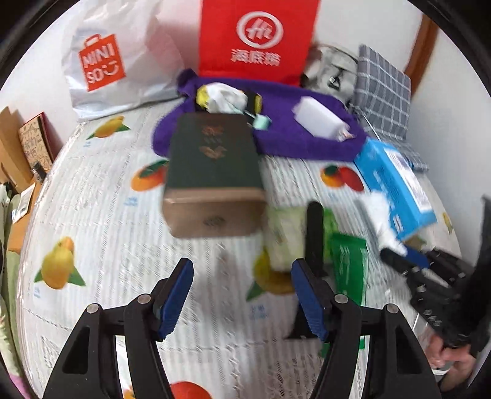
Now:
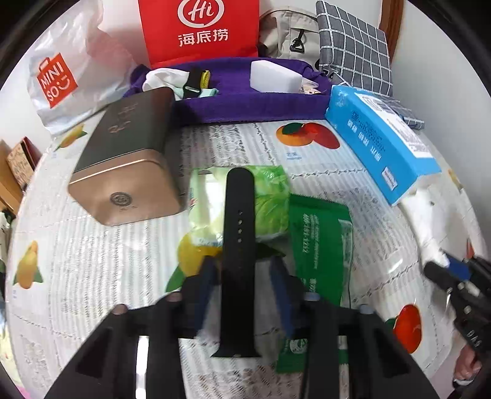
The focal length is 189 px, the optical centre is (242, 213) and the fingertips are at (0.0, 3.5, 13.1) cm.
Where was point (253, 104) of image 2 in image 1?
[307, 145]
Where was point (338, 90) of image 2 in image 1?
[372, 145]
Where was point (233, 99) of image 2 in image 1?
[293, 138]
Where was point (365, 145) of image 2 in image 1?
[384, 194]
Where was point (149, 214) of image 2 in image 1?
[228, 235]
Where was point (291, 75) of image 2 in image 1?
[337, 121]
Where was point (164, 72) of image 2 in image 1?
[227, 90]
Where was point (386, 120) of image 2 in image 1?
[404, 178]
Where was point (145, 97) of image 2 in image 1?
[227, 122]
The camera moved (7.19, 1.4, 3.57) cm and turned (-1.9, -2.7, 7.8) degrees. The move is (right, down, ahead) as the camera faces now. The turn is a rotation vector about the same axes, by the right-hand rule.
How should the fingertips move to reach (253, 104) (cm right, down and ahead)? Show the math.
In image 1: (307, 145)
Lens distortion: too large to triangulate
Depth by eye ≈ 19.3 cm
Right of the camera ≈ 1.3 cm
Down from the camera ≈ -12.6 cm
Offset = (right, down, depth) − fingertips = (1.3, -12.6, 19.3) − (0.0, 3.5, 13.1) = (1.3, -16.1, 6.2) cm
Between the fingers? no
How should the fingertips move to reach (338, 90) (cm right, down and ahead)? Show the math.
In image 1: (372, 145)
Lens distortion: too large to triangulate
Depth by eye ≈ 17.6 cm
Right of the camera ≈ 11.9 cm
Down from the camera ≈ -15.3 cm
Offset = (right, down, depth) − fingertips = (11.9, -15.3, 17.6) − (0.0, 3.5, 13.1) = (11.9, -18.8, 4.5) cm
Between the fingers? no
